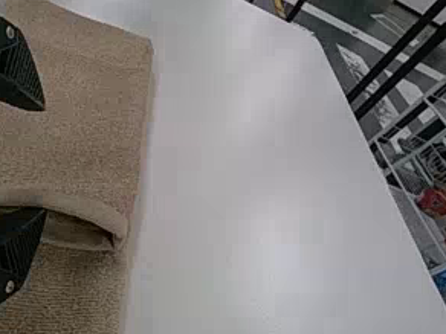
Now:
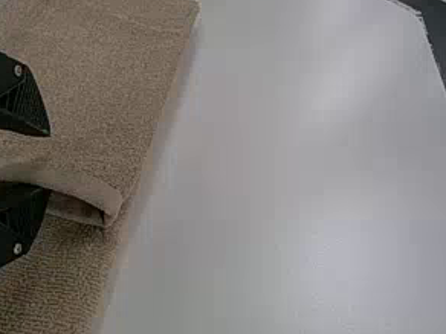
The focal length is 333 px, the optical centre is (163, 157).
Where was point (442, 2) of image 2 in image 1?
[328, 24]
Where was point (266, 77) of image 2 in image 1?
[206, 90]
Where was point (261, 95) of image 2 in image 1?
[205, 105]
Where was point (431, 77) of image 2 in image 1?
[330, 84]
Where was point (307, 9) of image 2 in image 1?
[229, 33]
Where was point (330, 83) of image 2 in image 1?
[257, 92]
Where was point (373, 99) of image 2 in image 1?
[291, 104]
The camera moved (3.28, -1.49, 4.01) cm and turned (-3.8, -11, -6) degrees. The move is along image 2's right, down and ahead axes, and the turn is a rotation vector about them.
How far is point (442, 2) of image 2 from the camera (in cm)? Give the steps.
Match in image 1: (328, 24)
Lens distortion: small
With the camera's turn undone = (328, 24) rotated by (3.8, 11, 6) degrees = (441, 2)
Parallax in x = 441 - 442 = -1 px, too small to triangulate
Depth by eye ≈ 388.4 cm
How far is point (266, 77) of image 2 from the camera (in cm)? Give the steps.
Match in image 1: (206, 90)
Lens distortion: small
With the camera's turn undone = (206, 90) rotated by (3.8, 11, 6) degrees = (283, 72)
Parallax in x = 283 - 266 = 17 px
Pixels from centre = 283 - 163 = 120 px
Depth = (focal length × move right - pixels from centre × move ahead) / parallax = (333 × 3.28 - 120 × 4.01) / 17 = (1092.24 - 481.2) / 17 = 611.04 / 17 = 35.9 cm
